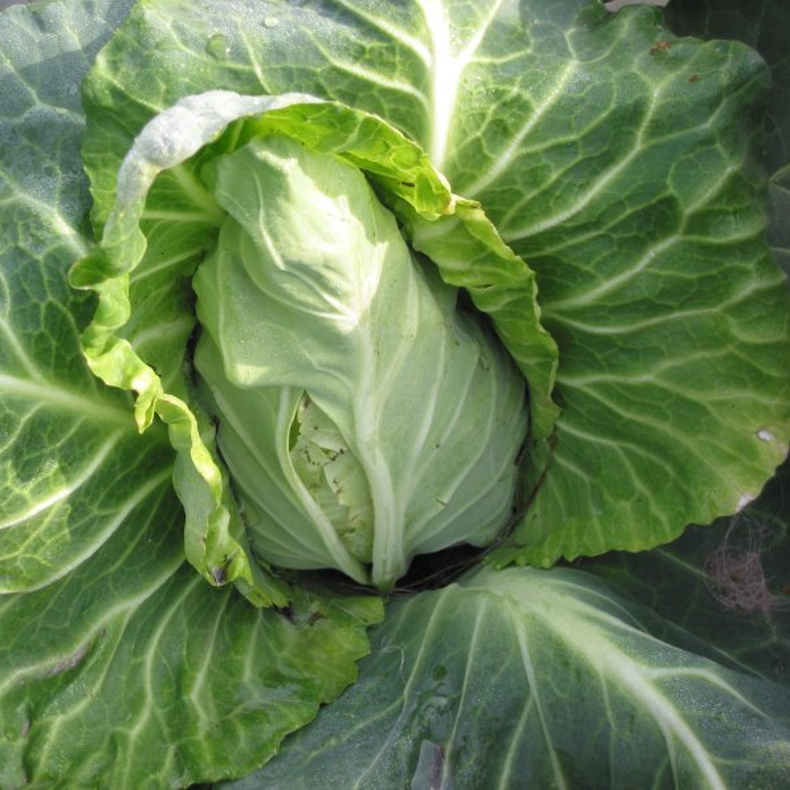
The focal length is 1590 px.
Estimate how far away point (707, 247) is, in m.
0.654
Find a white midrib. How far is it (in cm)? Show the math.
Pixel: (639, 692)
Opposite edges: (561, 607), (725, 789)
Apparent size = sqrt((725 - 561)**2 + (789 - 607)**2) = 245 px
Actual size ~ 9.9 cm
Distance = focal length * actual size / apparent size = 1590 * 9.9 / 245 = 64.2 cm
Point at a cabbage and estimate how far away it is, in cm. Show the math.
Pixel: (345, 375)
Opposite edges: (249, 145), (424, 550)
Apparent size = sqrt((424 - 249)**2 + (550 - 145)**2) = 441 px
Actual size ~ 18.1 cm
Distance = focal length * actual size / apparent size = 1590 * 18.1 / 441 = 65.3 cm
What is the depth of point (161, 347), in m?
0.665
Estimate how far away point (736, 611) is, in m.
0.723
